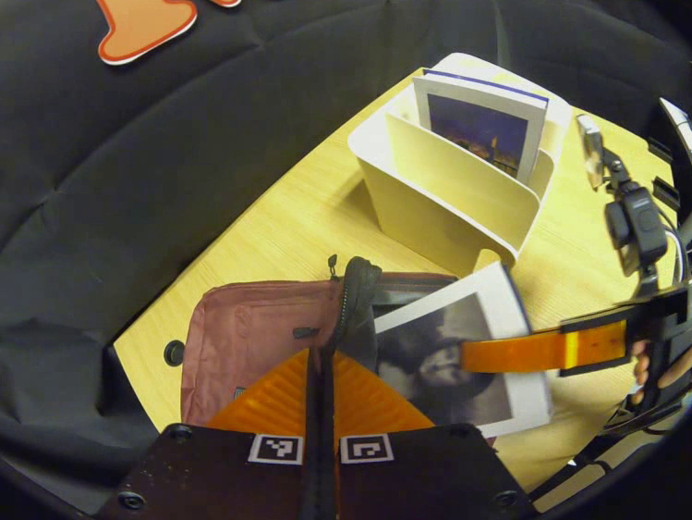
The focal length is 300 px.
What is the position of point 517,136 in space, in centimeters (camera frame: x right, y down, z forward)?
(20.0, -14.9, 26.6)

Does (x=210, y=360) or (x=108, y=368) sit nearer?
(x=210, y=360)

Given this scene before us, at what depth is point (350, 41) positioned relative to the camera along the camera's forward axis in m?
0.40

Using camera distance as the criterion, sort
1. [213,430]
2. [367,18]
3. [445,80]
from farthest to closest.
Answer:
1. [367,18]
2. [445,80]
3. [213,430]

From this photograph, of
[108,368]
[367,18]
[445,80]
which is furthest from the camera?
[108,368]

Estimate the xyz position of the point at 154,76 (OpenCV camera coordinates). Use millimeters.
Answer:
(-208, -231, 216)

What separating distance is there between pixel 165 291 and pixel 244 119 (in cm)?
39.7

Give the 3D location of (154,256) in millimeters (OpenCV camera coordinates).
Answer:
(-316, 0, 418)

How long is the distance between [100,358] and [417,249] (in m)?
0.66

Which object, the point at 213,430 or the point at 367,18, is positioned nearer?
the point at 213,430

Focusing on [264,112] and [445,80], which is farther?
[264,112]

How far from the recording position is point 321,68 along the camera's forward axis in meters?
0.41

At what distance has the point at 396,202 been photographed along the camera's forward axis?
1.189ft

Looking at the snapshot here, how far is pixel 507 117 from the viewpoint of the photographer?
25.3 cm

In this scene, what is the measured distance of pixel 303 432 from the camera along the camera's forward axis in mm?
78

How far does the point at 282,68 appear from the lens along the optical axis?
1.151 ft

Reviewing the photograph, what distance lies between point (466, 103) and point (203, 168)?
37.3 cm

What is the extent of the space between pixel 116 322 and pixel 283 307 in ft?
1.22

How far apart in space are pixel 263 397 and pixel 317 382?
0.03 m

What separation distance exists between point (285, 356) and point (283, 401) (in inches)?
10.11

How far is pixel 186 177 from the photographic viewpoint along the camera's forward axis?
0.37m

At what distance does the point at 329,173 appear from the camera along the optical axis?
57.0 cm

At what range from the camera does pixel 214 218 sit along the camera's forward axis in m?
0.48
